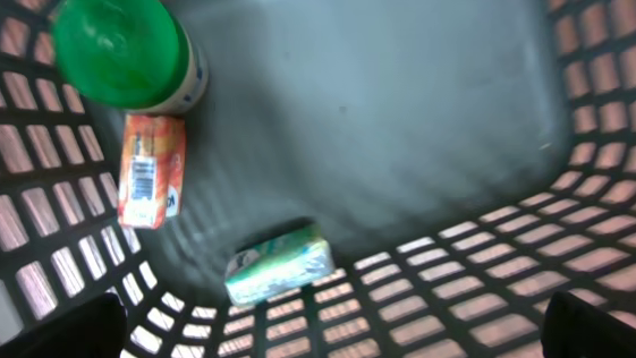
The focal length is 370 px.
Input: Compute the depth of pixel (162, 297) in camera coordinates.
A: 27.0 cm B: 12.6 cm C: 5.9 cm
Output: A: 27.0 cm
Input: i need the depth for pixel (511, 222)
A: 94.8 cm B: 27.1 cm C: 50.7 cm
Output: B: 27.1 cm
Input: Between pixel (20, 111) and pixel (508, 224), how far is it?
A: 64.9 cm B: 32.1 cm
Output: B: 32.1 cm
Input: How far is pixel (508, 224) from where the picture was taken?
A: 12.7 cm B: 57.9 cm C: 5.9 cm D: 27.1 cm
Output: D: 27.1 cm
Input: Estimate the distance between the camera and pixel (490, 207).
A: 18.8 cm B: 11.6 cm C: 7.1 cm D: 30.6 cm
Output: D: 30.6 cm
